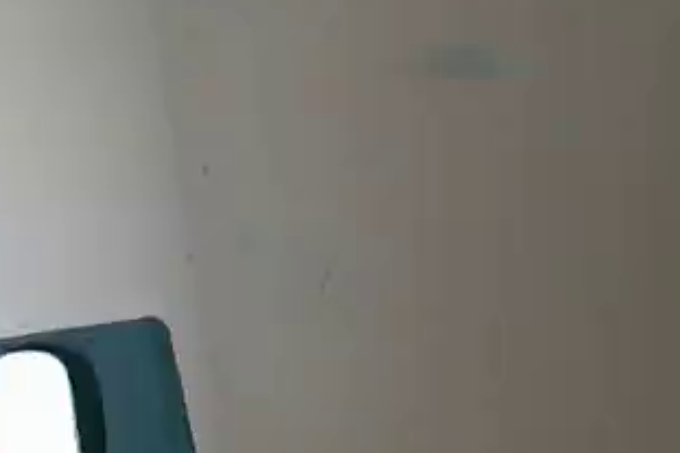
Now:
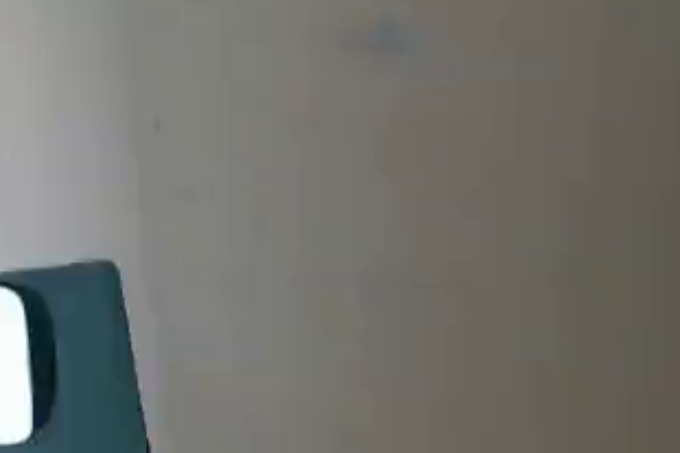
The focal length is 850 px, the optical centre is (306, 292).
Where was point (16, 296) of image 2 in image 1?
[58, 361]
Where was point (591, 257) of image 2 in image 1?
out of view
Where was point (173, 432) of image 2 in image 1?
out of view
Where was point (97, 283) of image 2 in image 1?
[144, 343]
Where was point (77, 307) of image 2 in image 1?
[124, 369]
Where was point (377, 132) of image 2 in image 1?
[454, 170]
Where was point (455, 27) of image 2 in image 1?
[545, 47]
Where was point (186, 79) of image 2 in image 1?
[236, 116]
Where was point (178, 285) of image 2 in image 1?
[234, 342]
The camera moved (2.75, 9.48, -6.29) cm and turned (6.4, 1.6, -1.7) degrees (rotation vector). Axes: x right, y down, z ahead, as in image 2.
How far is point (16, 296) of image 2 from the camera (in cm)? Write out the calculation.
In image 1: (58, 361)
Lens distortion: small
With the camera's turn undone = (58, 361) rotated by (-6.4, -1.6, 1.7) degrees = (25, 451)
Shift in y = 451 - 296 = 155 px
Pixels from centre = 451 - 292 = 159 px
Depth = (focal length * move down - pixels from centre * move ahead) / shift = (850 * 9.48 - 159 * (-6.29)) / 155 = (8058 - (-1000.11)) / 155 = 9058.11 / 155 = 58.4 cm
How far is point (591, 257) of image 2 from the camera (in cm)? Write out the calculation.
In image 1: out of view, so can't triangulate
Estimated depth: about 58.1 cm
